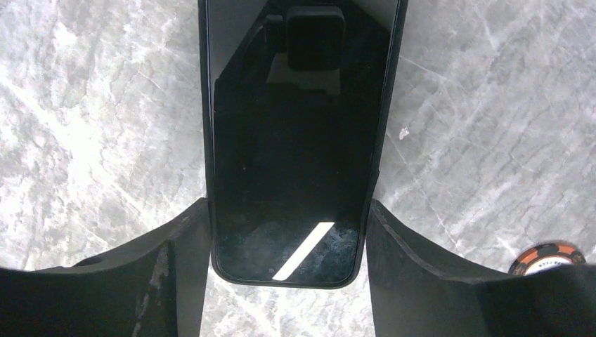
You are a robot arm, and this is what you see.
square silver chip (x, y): not visible
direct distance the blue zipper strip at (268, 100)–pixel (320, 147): not in this picture
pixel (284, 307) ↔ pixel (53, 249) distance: 131 mm
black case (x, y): (295, 126)
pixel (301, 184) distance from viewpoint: 130 mm
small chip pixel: (547, 258)
